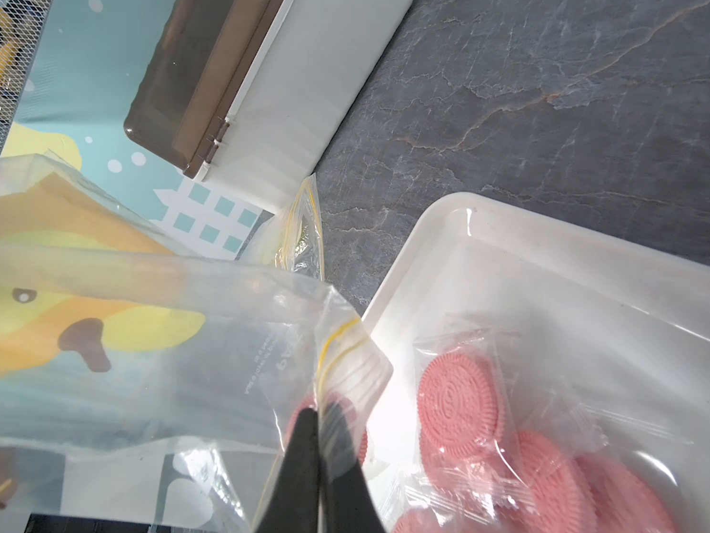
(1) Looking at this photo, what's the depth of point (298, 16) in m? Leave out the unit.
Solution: 0.326
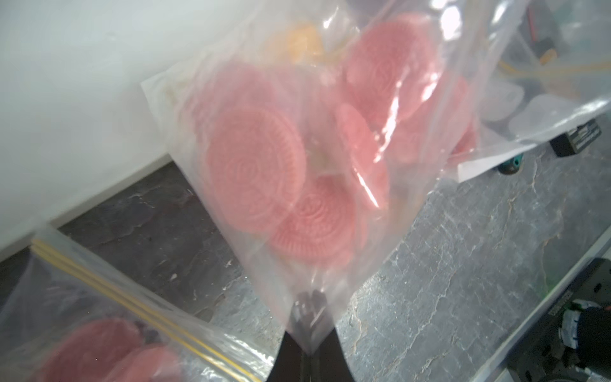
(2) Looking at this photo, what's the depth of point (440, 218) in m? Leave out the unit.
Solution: 0.229
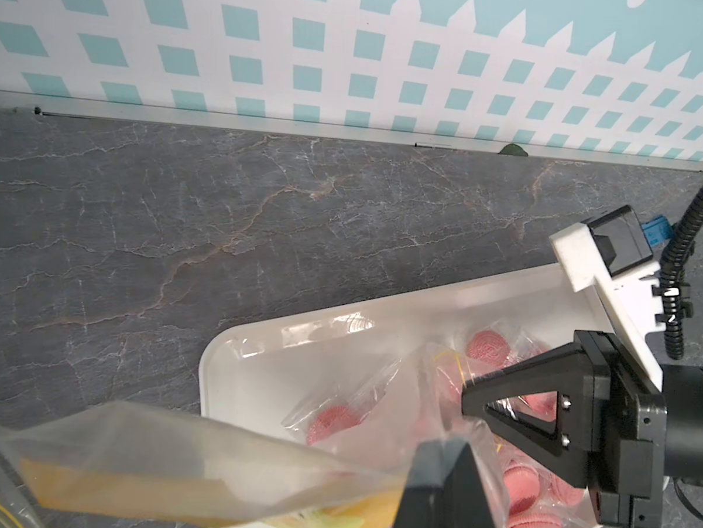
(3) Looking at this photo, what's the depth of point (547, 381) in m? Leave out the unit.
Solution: 0.210
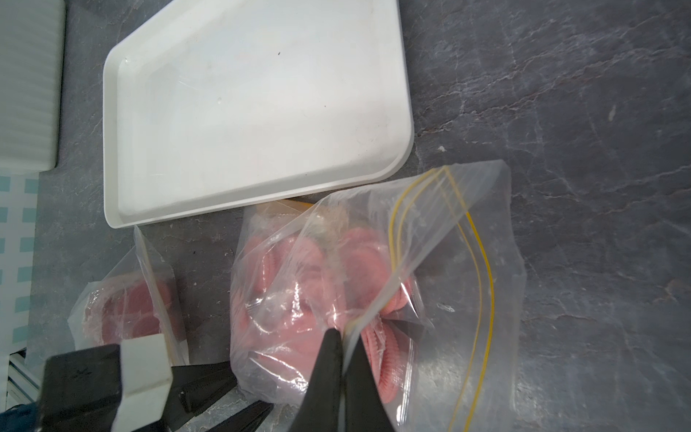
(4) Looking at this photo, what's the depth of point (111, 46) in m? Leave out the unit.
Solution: 0.367
